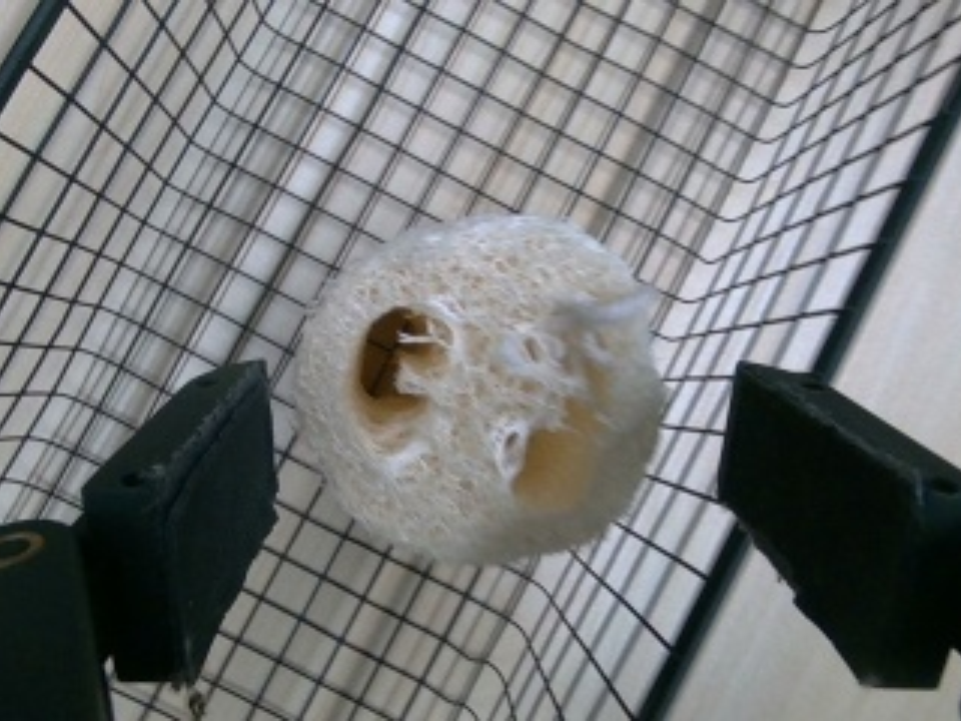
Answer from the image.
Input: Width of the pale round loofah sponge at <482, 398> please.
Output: 5 centimeters.
